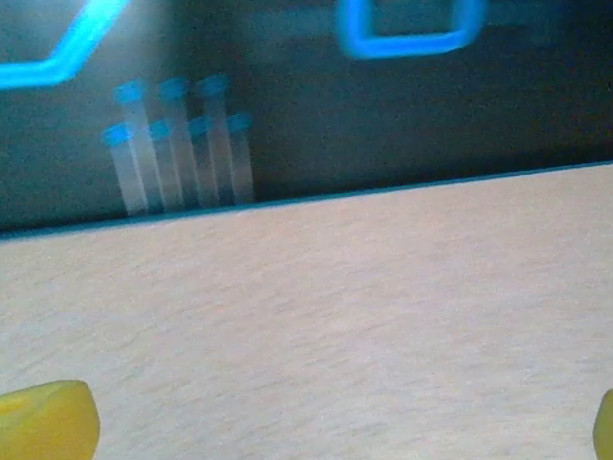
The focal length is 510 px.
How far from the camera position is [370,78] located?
505 mm

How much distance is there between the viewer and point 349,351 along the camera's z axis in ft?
1.250

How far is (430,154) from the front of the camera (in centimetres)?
57.2

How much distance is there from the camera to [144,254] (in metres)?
0.480

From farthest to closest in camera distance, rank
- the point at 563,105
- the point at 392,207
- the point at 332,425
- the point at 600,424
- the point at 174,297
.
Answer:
1. the point at 563,105
2. the point at 392,207
3. the point at 174,297
4. the point at 332,425
5. the point at 600,424

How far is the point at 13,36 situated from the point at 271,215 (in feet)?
0.887

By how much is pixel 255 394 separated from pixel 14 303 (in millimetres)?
230

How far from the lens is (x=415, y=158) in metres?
0.572

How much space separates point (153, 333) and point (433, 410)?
8.65 inches

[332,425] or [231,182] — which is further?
[231,182]

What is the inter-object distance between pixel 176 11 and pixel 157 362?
11.48 inches

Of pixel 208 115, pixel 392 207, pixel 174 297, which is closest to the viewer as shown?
pixel 174 297

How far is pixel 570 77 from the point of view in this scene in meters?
0.544

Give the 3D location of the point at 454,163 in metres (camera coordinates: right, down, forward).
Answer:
(0.174, -0.078, 0.586)

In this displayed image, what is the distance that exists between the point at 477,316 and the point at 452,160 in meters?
0.238

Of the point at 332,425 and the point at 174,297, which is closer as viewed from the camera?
the point at 332,425

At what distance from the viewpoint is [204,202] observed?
1.817ft

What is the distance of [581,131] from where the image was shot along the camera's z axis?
1.938 ft

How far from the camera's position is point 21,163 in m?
0.494

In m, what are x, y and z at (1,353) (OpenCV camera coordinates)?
(-0.229, 0.093, 0.392)

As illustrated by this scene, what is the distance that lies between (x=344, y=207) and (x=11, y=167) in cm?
32.5

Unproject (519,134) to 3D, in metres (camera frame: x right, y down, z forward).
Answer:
(0.250, -0.113, 0.577)

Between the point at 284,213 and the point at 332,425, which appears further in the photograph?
the point at 284,213
